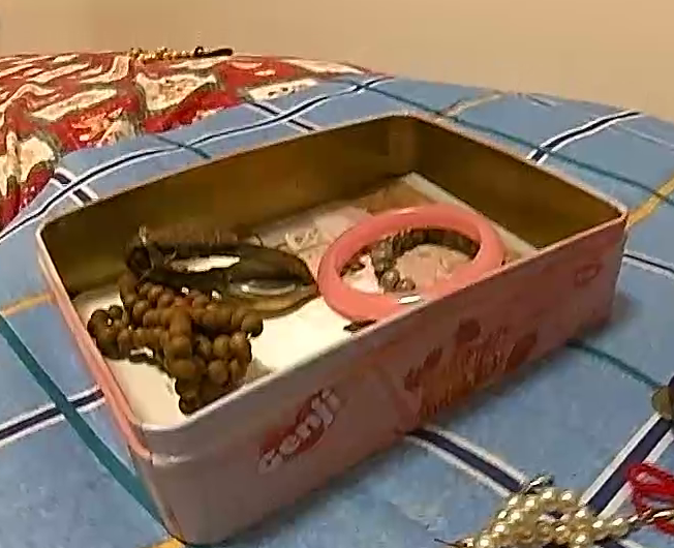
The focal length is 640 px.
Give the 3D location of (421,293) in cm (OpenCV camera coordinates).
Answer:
(3.4, 0.8, 25.4)

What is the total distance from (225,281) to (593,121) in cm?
30.7

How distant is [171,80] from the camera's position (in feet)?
1.876

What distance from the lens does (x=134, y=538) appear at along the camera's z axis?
0.168 metres

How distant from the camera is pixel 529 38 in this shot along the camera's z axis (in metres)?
1.318

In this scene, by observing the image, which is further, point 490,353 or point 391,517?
point 490,353

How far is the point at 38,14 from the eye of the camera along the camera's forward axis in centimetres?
213.5

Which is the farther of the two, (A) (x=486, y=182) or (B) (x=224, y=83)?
(B) (x=224, y=83)

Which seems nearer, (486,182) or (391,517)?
(391,517)

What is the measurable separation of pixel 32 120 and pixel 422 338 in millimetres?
494

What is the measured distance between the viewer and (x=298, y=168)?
12.38 inches

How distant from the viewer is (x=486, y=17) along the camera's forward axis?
53.56 inches

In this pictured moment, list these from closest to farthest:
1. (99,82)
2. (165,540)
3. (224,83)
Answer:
(165,540)
(224,83)
(99,82)

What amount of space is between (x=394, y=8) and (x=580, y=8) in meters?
0.467

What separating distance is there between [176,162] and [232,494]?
24.9 centimetres

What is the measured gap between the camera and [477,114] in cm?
43.2

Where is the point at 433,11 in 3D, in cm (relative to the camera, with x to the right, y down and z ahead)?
(20.5, -64.2, 143.4)

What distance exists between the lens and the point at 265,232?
31.4 centimetres

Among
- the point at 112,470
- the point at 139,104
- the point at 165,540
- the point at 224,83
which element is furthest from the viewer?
the point at 224,83

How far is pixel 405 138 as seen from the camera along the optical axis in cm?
33.6

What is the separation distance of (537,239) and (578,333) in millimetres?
64

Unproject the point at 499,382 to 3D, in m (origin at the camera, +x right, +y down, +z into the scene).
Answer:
(0.058, 0.038, 0.217)

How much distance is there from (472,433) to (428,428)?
0.015 metres
